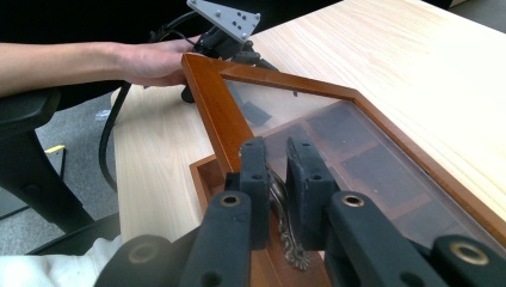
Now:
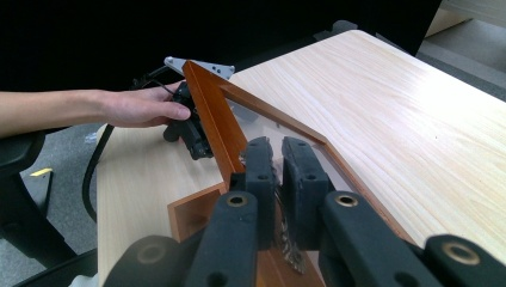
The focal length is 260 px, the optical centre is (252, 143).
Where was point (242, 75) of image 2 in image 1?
[261, 36]
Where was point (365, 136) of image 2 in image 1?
[399, 94]
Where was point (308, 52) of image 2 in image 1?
[331, 11]
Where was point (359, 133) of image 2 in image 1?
[392, 91]
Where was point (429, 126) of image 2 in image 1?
[470, 82]
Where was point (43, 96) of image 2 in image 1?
[56, 48]
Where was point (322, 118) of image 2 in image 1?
[351, 77]
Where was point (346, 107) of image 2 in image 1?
[376, 65]
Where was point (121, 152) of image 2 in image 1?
[137, 114]
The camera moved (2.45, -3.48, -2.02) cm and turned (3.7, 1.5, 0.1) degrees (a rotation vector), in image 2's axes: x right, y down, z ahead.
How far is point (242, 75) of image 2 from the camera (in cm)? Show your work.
Same point in image 1: (261, 36)
Lens distortion: small
With the camera's turn undone = (261, 36) rotated by (-3.7, -1.5, -0.1) degrees = (254, 55)
Shift in y = 55 - 75 = -20 px
Pixels from centre = 55 - 143 = -88 px
Depth = (focal length × move down - pixels from centre × move ahead) / shift = (260 × (-3.48) - (-88) × (-2.02)) / (-20) = (-904.8 - 177.76) / (-20) = -1082.56 / (-20) = 54.1 cm
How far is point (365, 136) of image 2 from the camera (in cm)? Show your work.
Same point in image 1: (399, 94)
Lens distortion: small
With the camera's turn undone = (399, 94) rotated by (-3.7, -1.5, -0.1) degrees = (389, 112)
Shift in x = 389 - 365 = 24 px
Pixels from centre = 389 - 252 = 137 px
Depth = (focal length × move right - pixels from centre × move ahead) / shift = (260 × 2.45 - 137 × (-2.02)) / 24 = (637 - (-276.74)) / 24 = 913.74 / 24 = 38.1 cm
